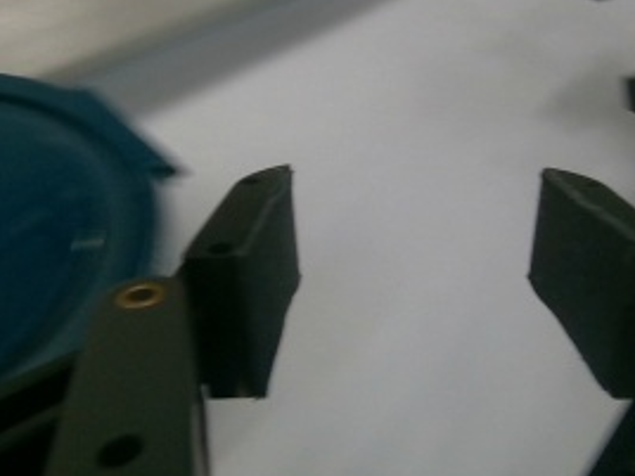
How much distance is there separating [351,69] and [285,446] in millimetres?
220

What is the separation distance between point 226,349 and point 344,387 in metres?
0.13

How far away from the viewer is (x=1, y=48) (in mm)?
284

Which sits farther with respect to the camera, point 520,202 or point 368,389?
point 520,202

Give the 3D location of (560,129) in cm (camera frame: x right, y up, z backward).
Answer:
(15.0, 6.7, -29.8)

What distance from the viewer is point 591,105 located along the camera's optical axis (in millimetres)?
314

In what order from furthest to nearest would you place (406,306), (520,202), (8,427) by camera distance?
(520,202) → (406,306) → (8,427)

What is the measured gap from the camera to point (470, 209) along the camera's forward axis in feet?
0.86

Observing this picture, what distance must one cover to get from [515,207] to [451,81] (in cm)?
10.1

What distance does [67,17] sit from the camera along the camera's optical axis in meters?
0.30

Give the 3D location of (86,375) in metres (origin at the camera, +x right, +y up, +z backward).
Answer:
(-0.027, -0.016, -0.065)

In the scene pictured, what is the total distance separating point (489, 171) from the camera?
276mm

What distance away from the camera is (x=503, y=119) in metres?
0.30

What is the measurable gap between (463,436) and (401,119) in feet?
0.58

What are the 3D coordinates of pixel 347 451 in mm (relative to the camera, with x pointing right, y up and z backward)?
(12, -80, -195)

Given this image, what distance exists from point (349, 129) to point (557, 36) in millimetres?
191

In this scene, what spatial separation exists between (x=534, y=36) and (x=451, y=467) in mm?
300

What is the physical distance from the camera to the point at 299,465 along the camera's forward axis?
191 mm

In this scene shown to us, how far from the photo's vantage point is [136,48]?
0.30 meters

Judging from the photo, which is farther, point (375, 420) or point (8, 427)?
point (375, 420)

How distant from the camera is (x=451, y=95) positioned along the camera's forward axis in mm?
309

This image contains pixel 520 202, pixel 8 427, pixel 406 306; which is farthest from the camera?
pixel 520 202

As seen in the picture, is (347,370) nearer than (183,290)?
No
